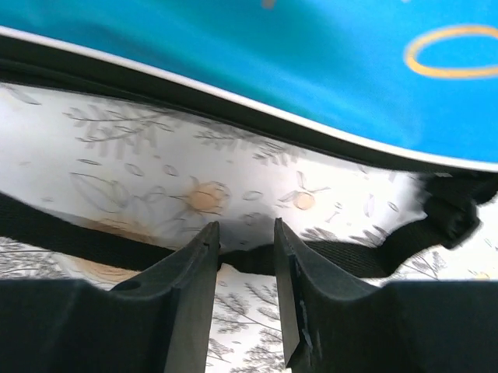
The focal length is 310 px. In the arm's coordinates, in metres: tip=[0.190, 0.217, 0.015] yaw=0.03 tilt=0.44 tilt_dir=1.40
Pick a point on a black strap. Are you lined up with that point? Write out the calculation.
Black strap: at (457, 194)
Going straight down, the gripper lands at: (245, 224)
Offset right in the picture: about 0.090 m
Offset up in the picture: about 0.023 m
Picture right, in the arm's axes = (cos(yaw), sin(yaw)) = (cos(0.03), sin(0.03)) = (1.000, 0.030)
Picture up, in the arm's axes = (-sin(yaw), cos(yaw)) = (-0.030, 1.000)
Move = offset right * picture right + offset up * picture up = 0.090 * (1.000, 0.030) + 0.023 * (-0.030, 1.000) = (0.089, 0.026) m
Target = tip + move = (0.190, 0.217) + (0.089, 0.026) = (0.279, 0.243) m
Distance to move = sqrt(0.089^2 + 0.026^2) = 0.093 m
Lined up (within 0.02 m)? 0.093 >= 0.02, so no
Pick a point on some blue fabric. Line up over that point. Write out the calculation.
Blue fabric: at (324, 61)
Going straight down, the gripper lands at: (245, 224)
Offset right in the picture: about 0.025 m
Offset up in the picture: about 0.076 m
Picture right, in the arm's axes = (cos(yaw), sin(yaw)) = (cos(0.03), sin(0.03)) = (1.000, 0.030)
Picture up, in the arm's axes = (-sin(yaw), cos(yaw)) = (-0.030, 1.000)
Move = offset right * picture right + offset up * picture up = 0.025 * (1.000, 0.030) + 0.076 * (-0.030, 1.000) = (0.023, 0.077) m
Target = tip + move = (0.190, 0.217) + (0.023, 0.077) = (0.213, 0.294) m
Distance to move = sqrt(0.023^2 + 0.077^2) = 0.080 m
Lined up before the move (within 0.02 m)? 0.080 >= 0.02, so no
